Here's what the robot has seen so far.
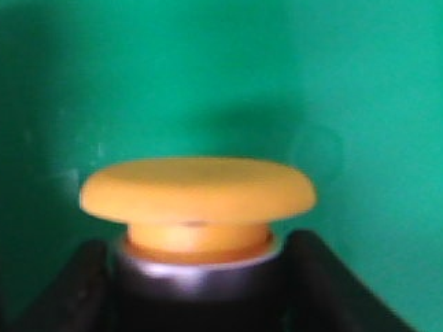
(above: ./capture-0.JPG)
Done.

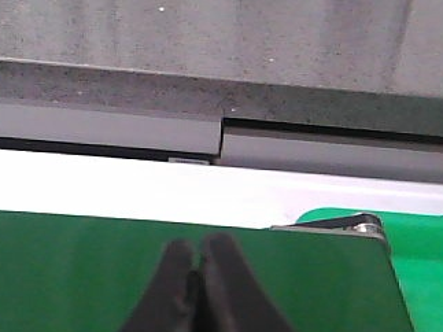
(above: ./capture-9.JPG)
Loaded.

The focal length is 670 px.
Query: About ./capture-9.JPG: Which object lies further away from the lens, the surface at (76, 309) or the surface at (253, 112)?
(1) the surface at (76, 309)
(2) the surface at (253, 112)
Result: (2) the surface at (253, 112)
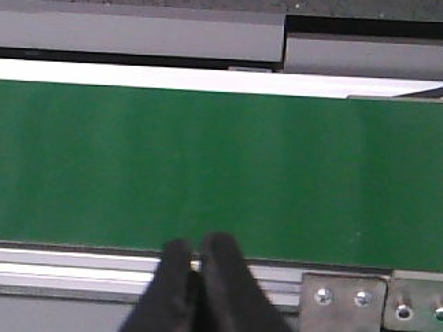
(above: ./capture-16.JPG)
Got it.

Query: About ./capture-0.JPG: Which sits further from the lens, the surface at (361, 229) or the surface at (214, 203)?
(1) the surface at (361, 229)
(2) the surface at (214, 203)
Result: (1) the surface at (361, 229)
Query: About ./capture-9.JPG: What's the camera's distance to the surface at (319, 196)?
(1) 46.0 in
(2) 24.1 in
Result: (2) 24.1 in
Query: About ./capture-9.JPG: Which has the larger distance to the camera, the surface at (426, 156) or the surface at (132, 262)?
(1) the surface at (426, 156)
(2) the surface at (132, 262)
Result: (1) the surface at (426, 156)
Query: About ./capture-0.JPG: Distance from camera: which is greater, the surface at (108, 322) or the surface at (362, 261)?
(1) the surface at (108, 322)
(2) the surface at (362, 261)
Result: (2) the surface at (362, 261)
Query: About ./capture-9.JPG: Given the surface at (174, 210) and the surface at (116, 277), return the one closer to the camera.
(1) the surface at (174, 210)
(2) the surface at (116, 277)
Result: (2) the surface at (116, 277)
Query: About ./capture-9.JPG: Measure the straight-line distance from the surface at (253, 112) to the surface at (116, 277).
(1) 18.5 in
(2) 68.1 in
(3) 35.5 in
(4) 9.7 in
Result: (4) 9.7 in
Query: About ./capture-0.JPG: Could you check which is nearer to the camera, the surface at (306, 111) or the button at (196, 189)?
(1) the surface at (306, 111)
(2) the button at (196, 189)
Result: (2) the button at (196, 189)
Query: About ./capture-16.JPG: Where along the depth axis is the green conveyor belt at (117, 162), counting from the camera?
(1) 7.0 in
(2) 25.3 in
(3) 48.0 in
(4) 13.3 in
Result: (4) 13.3 in
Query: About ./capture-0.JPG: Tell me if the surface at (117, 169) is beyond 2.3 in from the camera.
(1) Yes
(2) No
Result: (1) Yes
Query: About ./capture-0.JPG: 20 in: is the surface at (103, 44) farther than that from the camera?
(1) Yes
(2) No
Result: (2) No
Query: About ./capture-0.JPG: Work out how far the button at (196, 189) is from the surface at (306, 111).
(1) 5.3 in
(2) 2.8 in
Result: (2) 2.8 in
